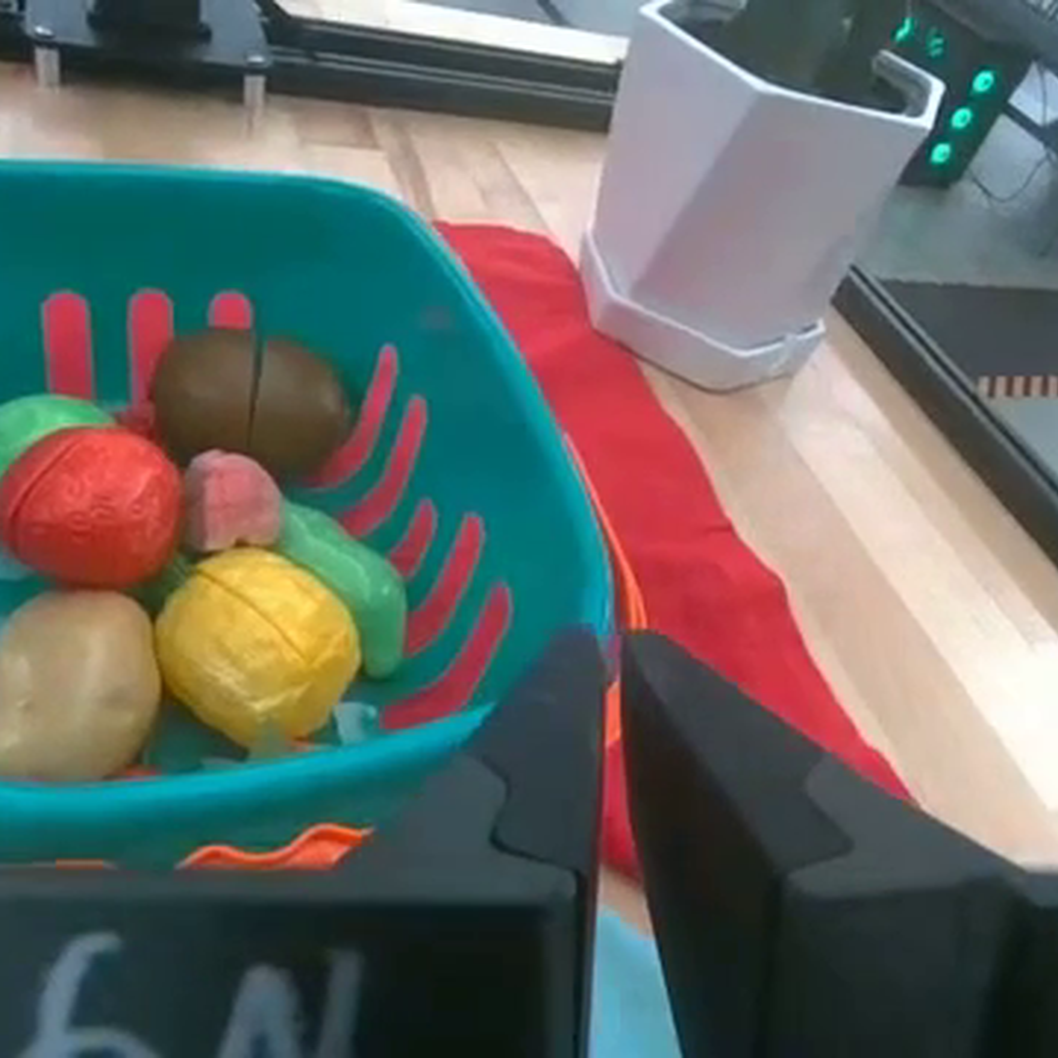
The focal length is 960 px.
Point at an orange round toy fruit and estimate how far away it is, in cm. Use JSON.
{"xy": [86, 501], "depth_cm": 24.2}
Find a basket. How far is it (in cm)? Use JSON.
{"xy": [13, 277], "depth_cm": 29.6}
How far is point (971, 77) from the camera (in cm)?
332.4
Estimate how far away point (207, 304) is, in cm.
33.1
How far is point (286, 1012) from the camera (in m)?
0.035
